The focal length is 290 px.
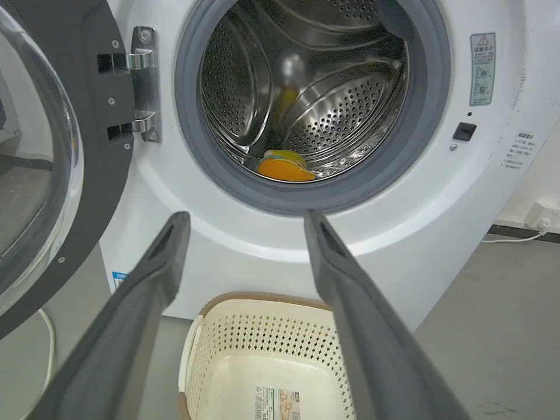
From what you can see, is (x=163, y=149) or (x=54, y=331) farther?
(x=54, y=331)

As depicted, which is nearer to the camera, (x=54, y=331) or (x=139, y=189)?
(x=139, y=189)

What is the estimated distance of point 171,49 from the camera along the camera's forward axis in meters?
0.33

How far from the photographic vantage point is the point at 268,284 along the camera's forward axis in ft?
1.69

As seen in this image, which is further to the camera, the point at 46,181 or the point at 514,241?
the point at 514,241

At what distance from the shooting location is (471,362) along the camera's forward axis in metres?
0.66

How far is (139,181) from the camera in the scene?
0.40m

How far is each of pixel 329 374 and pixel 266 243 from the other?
0.30 m

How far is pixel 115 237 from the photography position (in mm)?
460

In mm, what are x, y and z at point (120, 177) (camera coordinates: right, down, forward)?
(-200, -40, 338)

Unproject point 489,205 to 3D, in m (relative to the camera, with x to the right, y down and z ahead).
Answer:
(0.291, -0.006, 0.418)

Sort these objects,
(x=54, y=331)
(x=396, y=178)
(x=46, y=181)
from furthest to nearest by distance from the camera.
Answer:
1. (x=54, y=331)
2. (x=396, y=178)
3. (x=46, y=181)

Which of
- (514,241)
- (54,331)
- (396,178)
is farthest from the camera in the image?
(514,241)

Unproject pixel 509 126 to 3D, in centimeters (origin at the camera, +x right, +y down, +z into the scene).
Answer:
(27.7, -10.1, 35.8)

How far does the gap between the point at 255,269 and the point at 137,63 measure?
352 millimetres

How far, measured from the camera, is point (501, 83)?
0.35 metres

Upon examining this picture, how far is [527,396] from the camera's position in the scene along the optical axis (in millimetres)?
617

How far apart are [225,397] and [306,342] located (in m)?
0.18

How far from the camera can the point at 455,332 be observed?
0.73 m

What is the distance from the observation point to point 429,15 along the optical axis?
30.9 cm

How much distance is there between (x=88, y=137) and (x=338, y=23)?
0.61 m

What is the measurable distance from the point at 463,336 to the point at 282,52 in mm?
817

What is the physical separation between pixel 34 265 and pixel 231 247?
0.28 meters
